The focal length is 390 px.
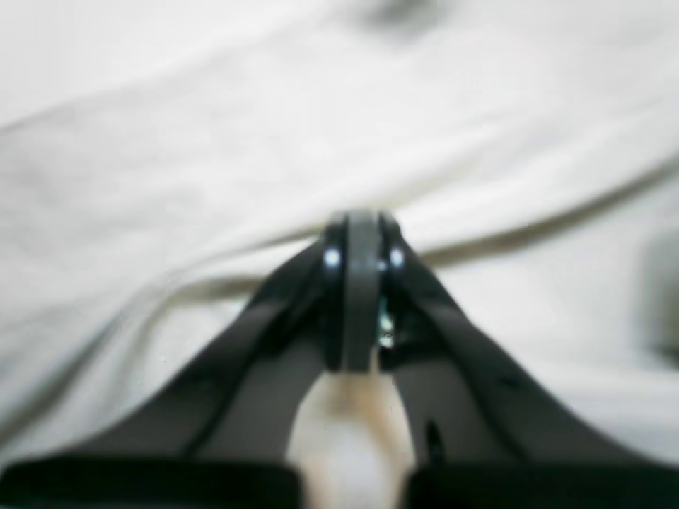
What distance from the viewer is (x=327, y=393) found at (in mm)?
165

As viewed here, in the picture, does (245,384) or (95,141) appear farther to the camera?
(95,141)

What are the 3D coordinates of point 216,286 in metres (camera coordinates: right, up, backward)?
(-0.054, -0.014, -0.170)

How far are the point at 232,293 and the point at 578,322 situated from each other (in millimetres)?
154

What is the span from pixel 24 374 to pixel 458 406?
189 millimetres

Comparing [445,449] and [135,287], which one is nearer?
[445,449]

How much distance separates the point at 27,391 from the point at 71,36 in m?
0.169

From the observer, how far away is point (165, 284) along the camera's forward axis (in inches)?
6.65

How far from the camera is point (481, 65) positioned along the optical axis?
18.1 cm

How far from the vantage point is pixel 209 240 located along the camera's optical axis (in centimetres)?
17.5

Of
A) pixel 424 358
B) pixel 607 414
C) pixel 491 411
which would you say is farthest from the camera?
pixel 607 414

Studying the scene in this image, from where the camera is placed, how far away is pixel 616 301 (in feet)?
0.549

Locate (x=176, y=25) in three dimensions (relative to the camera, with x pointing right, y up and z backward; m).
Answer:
(-0.080, 0.112, -0.192)

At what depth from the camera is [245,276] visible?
169mm

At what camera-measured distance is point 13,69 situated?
0.192 m

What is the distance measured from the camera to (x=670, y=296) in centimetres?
16.6

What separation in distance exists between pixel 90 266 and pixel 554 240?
0.209 metres

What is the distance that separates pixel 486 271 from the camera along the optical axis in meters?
0.170

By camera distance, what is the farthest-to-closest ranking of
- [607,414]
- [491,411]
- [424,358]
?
[607,414] > [424,358] > [491,411]

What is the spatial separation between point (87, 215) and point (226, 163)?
67 millimetres

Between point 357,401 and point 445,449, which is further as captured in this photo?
point 357,401

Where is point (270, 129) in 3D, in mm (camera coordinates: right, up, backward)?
(-32, 58, -181)
